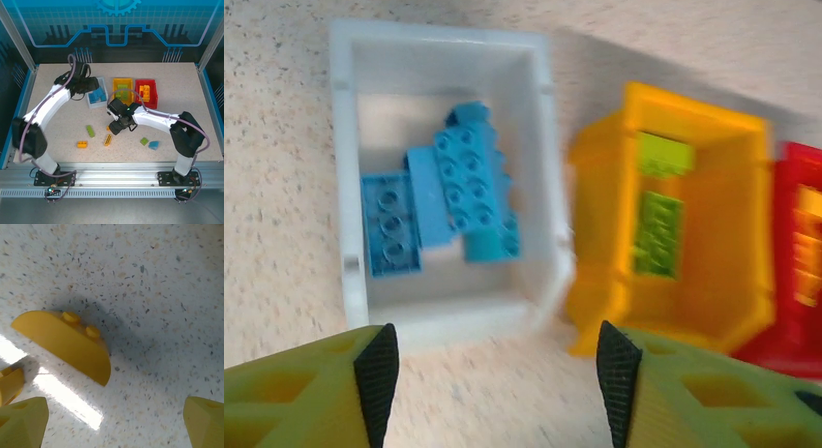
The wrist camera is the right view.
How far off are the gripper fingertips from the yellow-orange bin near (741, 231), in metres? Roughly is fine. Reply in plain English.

The Euclidean distance from the gripper fingertips to the yellow-orange bin near (741, 231) is 0.25 metres.

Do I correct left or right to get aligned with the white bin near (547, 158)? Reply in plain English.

The white bin near (547, 158) is positioned to the gripper's right.

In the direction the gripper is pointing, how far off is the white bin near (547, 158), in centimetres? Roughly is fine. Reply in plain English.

The axial distance from the jaws to the white bin near (547, 158) is 15 centimetres.

